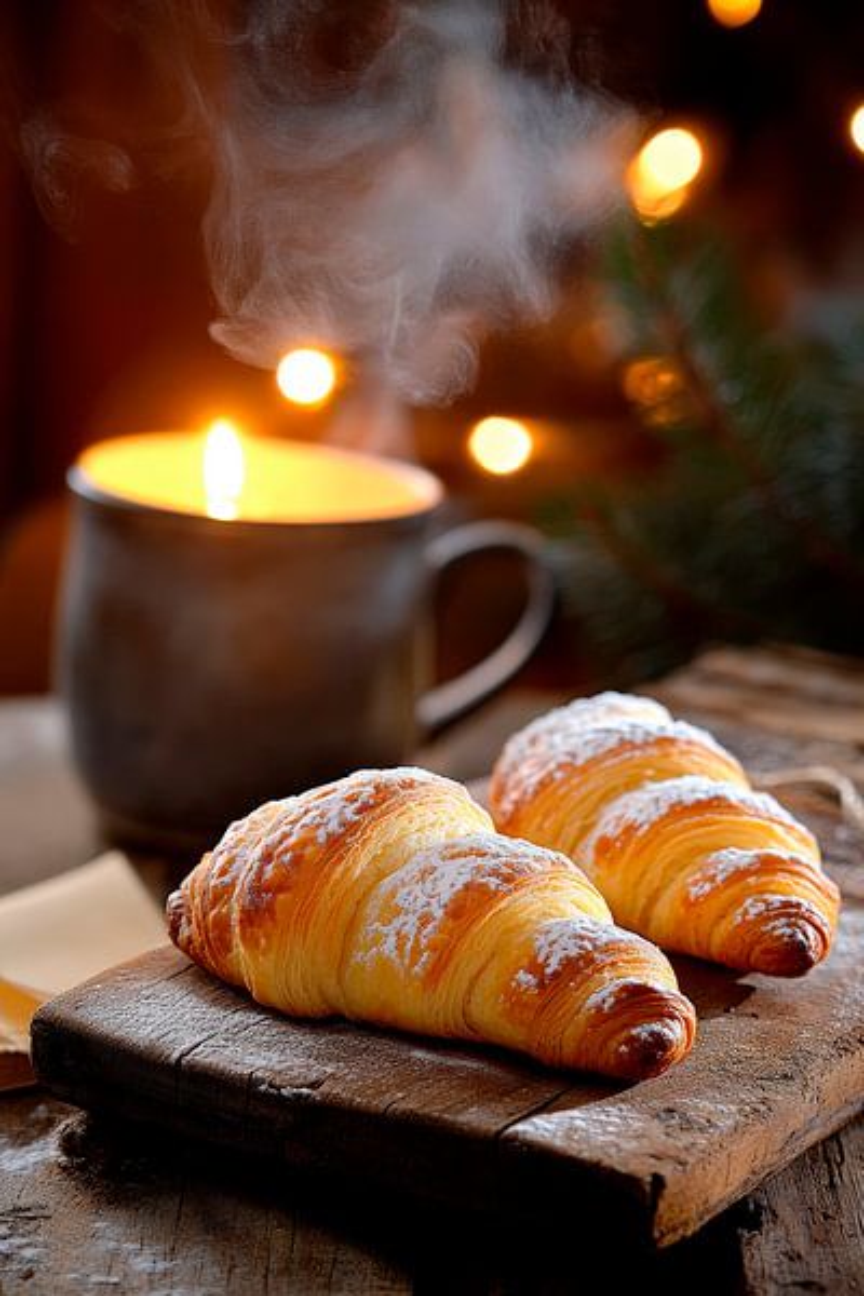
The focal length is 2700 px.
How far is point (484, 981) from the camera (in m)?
0.536
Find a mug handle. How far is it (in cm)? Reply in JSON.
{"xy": [517, 638], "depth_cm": 78.9}
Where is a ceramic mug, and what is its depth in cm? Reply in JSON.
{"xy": [258, 653], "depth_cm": 70.6}
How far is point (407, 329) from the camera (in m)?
0.900
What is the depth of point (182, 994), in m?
0.558
